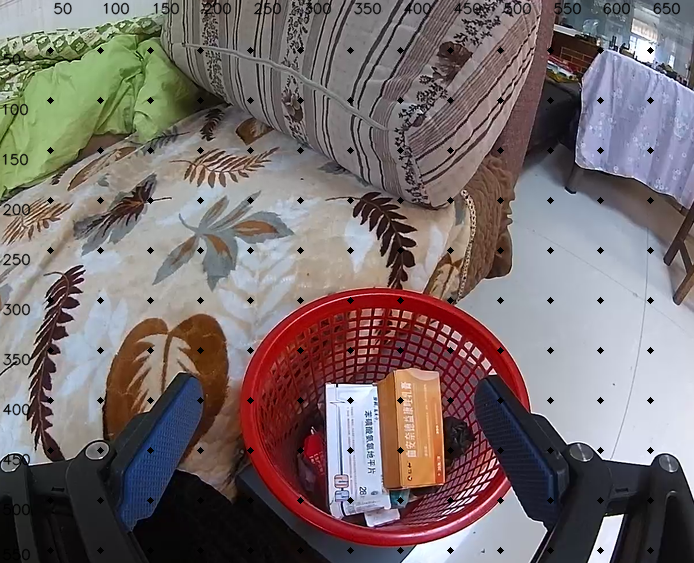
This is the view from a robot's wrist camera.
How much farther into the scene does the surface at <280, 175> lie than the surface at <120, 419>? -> 10.4 inches
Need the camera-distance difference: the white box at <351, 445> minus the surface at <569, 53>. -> -63.1 inches
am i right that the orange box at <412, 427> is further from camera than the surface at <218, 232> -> Nope
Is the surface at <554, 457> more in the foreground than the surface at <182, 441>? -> Yep
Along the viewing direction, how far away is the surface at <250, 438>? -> 7.9 inches
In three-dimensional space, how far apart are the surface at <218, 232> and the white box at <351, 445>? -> 10.3 inches
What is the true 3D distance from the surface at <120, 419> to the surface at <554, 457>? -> 10.8 inches
